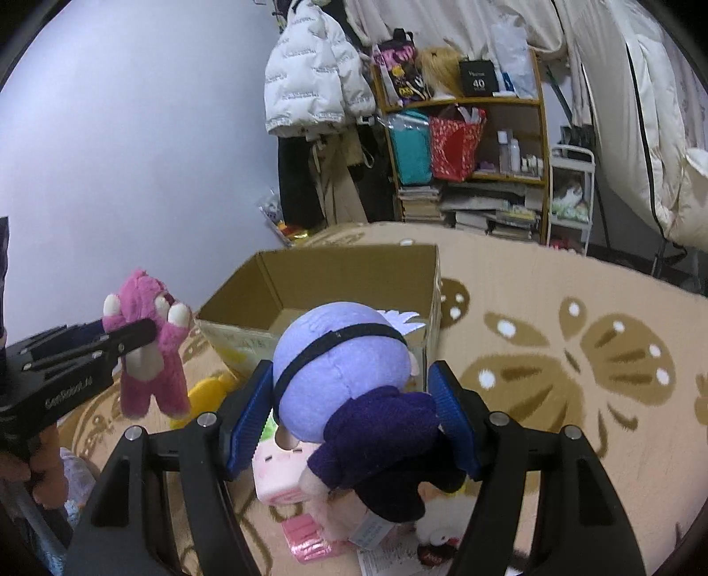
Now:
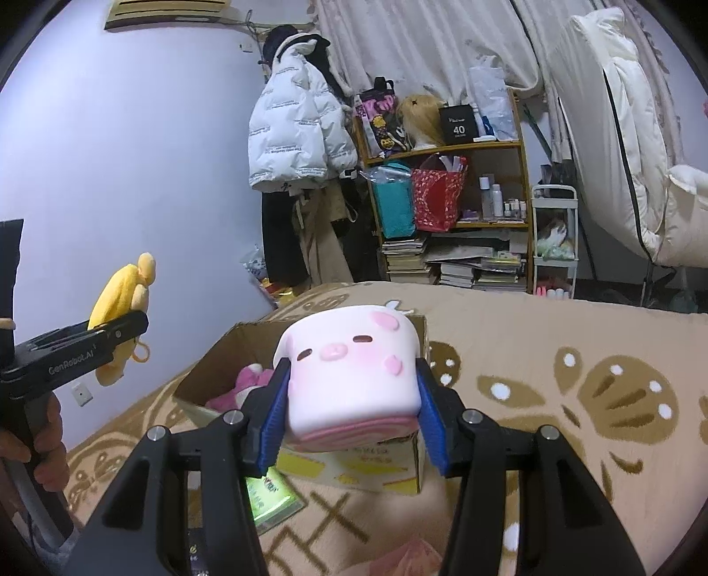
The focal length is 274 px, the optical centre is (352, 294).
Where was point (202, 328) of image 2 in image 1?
[217, 271]
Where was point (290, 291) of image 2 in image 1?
[305, 233]
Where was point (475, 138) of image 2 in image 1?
[494, 93]
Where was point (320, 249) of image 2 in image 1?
[336, 193]
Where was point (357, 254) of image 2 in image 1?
[373, 199]
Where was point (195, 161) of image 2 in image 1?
[210, 110]
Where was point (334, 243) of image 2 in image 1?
[350, 187]
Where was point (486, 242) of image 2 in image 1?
[502, 195]
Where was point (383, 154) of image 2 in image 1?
[401, 102]
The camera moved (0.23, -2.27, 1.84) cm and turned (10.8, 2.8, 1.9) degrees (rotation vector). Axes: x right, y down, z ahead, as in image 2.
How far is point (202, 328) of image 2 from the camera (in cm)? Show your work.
Match in image 1: (217, 271)
Lens distortion: too large to triangulate
Depth by eye ≈ 117.5 cm
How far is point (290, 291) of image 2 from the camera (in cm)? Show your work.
Match in image 1: (305, 233)
Lens distortion: small
Corrected for the turn = (305, 233) rotated by (-10.8, -2.8, -1.9) degrees = (291, 287)
Disparity in y = 287 - 291 = -4 px, too small to triangulate
Depth by eye ≈ 132.0 cm
